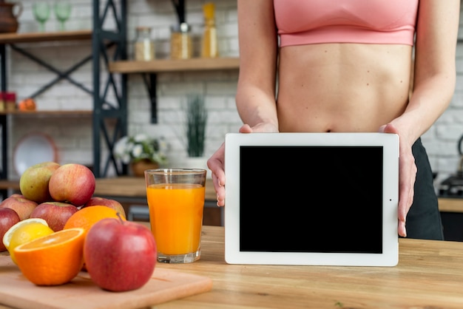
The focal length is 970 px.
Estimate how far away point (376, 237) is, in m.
1.339
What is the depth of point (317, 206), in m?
1.352
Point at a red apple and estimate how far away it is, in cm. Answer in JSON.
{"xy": [120, 254], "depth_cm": 114.8}
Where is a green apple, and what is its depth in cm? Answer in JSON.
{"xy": [38, 182], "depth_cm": 147.3}
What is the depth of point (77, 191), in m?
1.429
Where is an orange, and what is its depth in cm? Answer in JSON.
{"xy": [52, 257], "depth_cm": 119.4}
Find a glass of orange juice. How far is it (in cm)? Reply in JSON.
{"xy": [176, 212], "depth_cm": 135.9}
